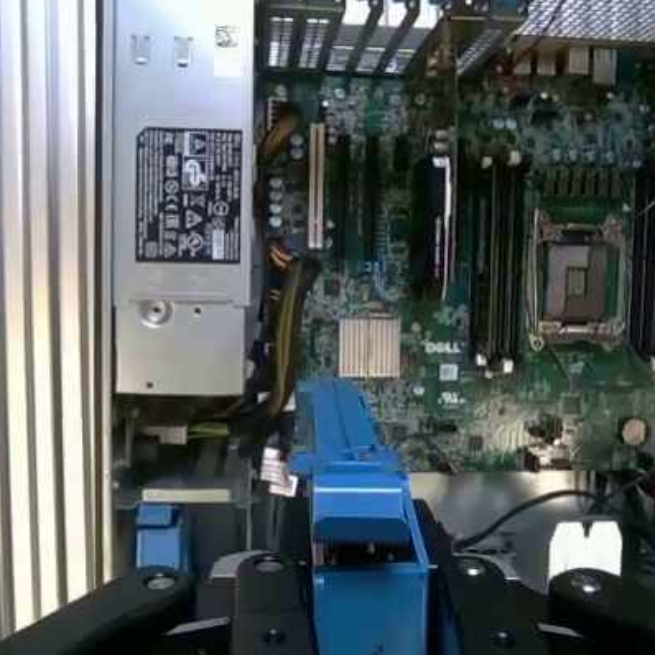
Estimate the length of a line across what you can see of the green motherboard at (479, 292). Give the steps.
Real size ≈ 28.8 cm
Endpoints: (477, 79), (481, 469)
Size in pixels = √((481 - 477)² + (469 - 79)²) = 390 px
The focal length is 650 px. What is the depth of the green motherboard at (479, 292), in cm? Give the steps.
Distance from the camera = focal length · real size / size in pixels = 650 · 28.8 / 390 = 48.0 cm
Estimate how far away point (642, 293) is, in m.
0.485
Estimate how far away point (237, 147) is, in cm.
31.2
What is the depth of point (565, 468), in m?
0.490
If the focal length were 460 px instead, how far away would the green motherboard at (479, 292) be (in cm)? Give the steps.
Distance from the camera = focal length · real size / size in pixels = 460 · 28.8 / 390 = 34.0 cm
